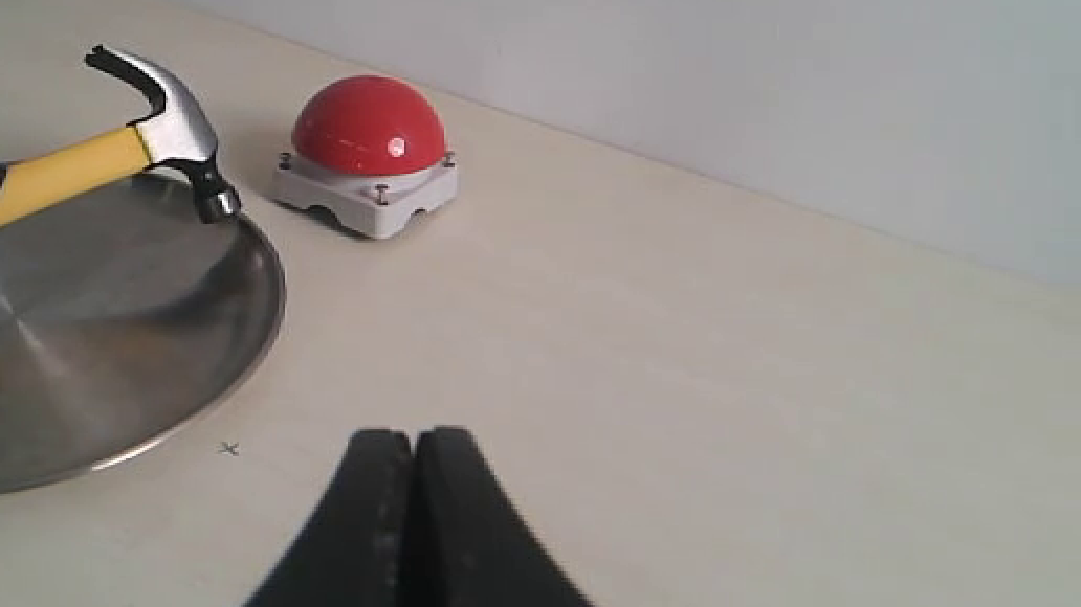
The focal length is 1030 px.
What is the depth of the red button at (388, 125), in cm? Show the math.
Actual span ~ 8.5 cm
Edge pixels: (296, 125), (440, 125)
Span in pixels = 440 - 296 = 144 px
Distance from the camera = focal length * actual span / span in pixels = 1030 * 8.5 / 144 = 60.8 cm
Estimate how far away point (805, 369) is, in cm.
52.7
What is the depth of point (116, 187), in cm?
60.2
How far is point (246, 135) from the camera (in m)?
0.708
